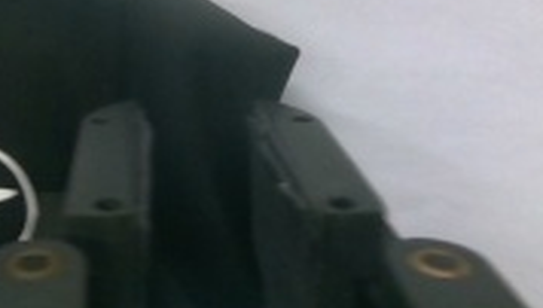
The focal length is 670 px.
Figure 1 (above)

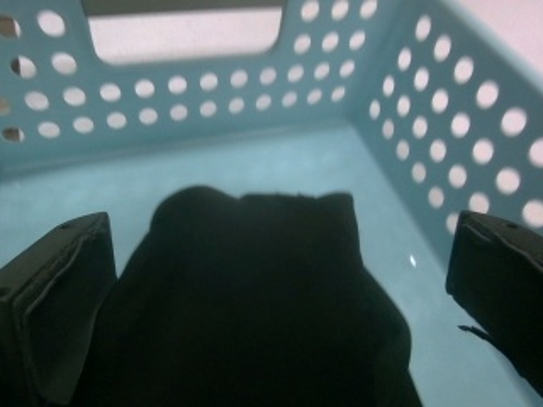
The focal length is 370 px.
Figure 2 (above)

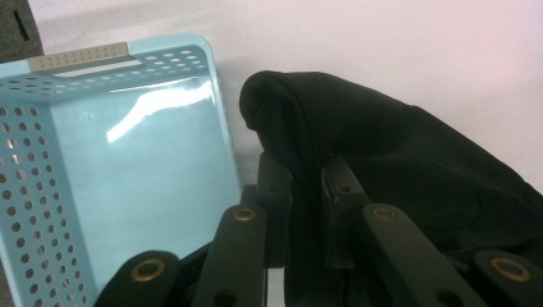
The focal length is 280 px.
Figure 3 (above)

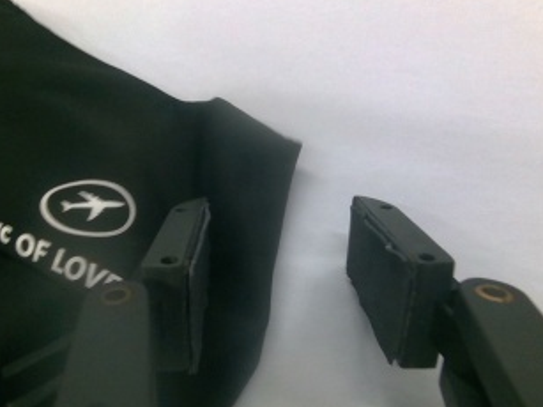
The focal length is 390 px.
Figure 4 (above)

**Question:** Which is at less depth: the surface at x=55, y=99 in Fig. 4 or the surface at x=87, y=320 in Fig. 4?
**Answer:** the surface at x=87, y=320 in Fig. 4

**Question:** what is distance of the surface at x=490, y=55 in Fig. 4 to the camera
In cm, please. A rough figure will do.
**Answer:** about 16 centimetres

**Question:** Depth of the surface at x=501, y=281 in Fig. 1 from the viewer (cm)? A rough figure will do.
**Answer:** about 7 centimetres

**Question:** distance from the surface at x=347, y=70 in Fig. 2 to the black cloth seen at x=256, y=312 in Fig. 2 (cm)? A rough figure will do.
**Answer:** about 13 centimetres

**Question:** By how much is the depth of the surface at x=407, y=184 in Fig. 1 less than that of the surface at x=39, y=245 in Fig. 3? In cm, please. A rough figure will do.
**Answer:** 14 centimetres

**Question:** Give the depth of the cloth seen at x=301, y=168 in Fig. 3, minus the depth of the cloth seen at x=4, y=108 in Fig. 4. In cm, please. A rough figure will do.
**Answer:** -5 centimetres

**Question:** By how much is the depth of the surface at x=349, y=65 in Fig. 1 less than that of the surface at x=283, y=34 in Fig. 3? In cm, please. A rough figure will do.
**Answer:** 17 centimetres

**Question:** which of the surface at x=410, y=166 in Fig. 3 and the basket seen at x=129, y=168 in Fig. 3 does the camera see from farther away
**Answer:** the basket seen at x=129, y=168 in Fig. 3

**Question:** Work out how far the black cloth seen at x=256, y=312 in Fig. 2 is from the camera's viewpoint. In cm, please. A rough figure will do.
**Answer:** about 14 centimetres

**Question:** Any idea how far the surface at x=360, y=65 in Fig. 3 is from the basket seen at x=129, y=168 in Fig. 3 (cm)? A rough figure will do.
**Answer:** about 28 centimetres

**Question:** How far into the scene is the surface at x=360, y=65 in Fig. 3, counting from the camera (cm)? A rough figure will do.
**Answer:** about 31 centimetres

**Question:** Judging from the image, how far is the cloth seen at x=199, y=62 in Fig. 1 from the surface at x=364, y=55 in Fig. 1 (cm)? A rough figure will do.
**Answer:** about 4 centimetres

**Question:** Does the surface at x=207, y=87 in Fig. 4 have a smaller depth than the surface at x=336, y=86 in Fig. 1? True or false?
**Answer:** false

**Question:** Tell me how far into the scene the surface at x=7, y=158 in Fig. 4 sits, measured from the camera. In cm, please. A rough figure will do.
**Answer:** about 13 centimetres

